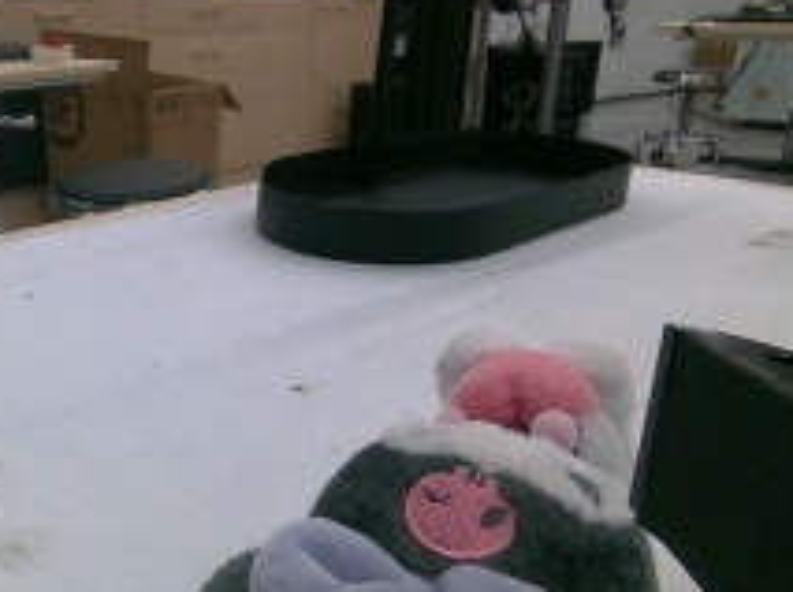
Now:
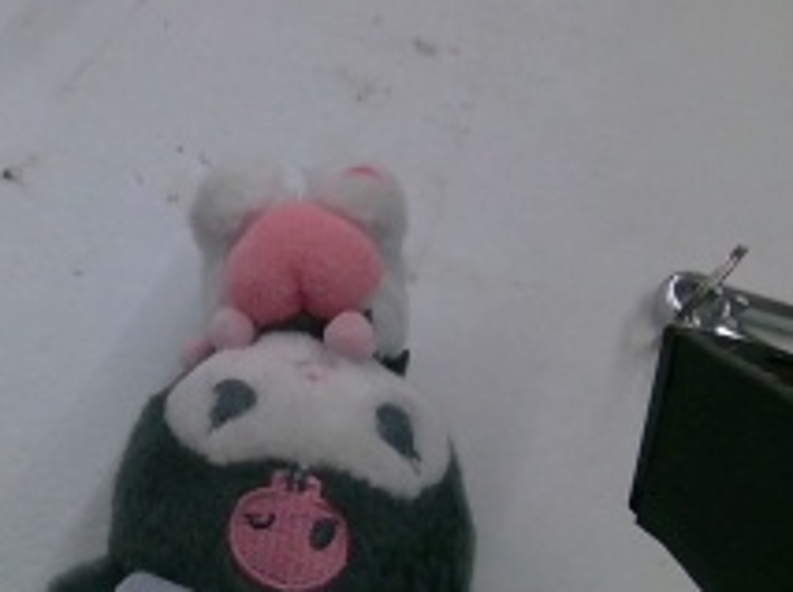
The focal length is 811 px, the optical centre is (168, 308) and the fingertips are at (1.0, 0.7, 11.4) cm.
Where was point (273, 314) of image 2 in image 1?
[489, 413]
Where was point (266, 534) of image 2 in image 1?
[440, 507]
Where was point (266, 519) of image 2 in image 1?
[442, 496]
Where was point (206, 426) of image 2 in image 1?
[410, 436]
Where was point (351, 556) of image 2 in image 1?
[515, 538]
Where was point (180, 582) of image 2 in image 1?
[354, 527]
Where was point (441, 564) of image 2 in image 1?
[607, 580]
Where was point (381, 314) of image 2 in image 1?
[593, 443]
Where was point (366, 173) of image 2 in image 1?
[594, 346]
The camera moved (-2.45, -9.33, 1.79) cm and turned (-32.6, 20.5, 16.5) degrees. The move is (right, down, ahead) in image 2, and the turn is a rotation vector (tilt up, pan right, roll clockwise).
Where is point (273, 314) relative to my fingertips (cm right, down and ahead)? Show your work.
Match in image 1: (489, 413)
Lens distortion: small
Without the rotation = (489, 413) rotated by (32.6, -20.5, -16.5) degrees = (144, -124)
Parallax in y = -124 - 314 = -438 px
Pixels from centre = -124 - 308 = -432 px
Depth = (focal length · move down - pixels from centre · move ahead) / parallax = (811 · (-9.33) - (-432) · 1.79) / (-438) = (-7566.63 - (-773.28)) / (-438) = -6793.35 / (-438) = 15.5 cm
Right of the camera = (x - centre x) · depth / focal length = (273 - 168) · 15.5 / 811 = 2.0 cm
Down from the camera = (y - centre y) · depth / focal length = (314 - 308) · 15.5 / 811 = 0.1 cm
From the fingertips = (right, down, depth) - fingertips = (2.0, 0.1, 15.5) - (1.0, 0.7, 11.4) = (1.0, -0.6, 4.1) cm
Is that point where the fingertips would close? no
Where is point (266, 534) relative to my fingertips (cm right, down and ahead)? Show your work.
Match in image 1: (440, 507)
Lens distortion: small
Without the rotation = (440, 507) rotated by (32.6, -20.5, -16.5) degrees = (117, -9)
Parallax in y = -9 - 534 = -543 px
Pixels from centre = -9 - 308 = -317 px
Depth = (focal length · move down - pixels from centre · move ahead) / parallax = (811 · (-9.33) - (-317) · 1.79) / (-543) = (-7566.63 - (-567.43)) / (-543) = -6999.2 / (-543) = 12.9 cm
Right of the camera = (x - centre x) · depth / focal length = (266 - 168) · 12.9 / 811 = 1.6 cm
Down from the camera = (y - centre y) · depth / focal length = (534 - 308) · 12.9 / 811 = 3.6 cm
From the fingertips = (right, down, depth) - fingertips = (1.6, 3.6, 12.9) - (1.0, 0.7, 11.4) = (0.6, 2.9, 1.5) cm
Is that point where the fingertips would close? no
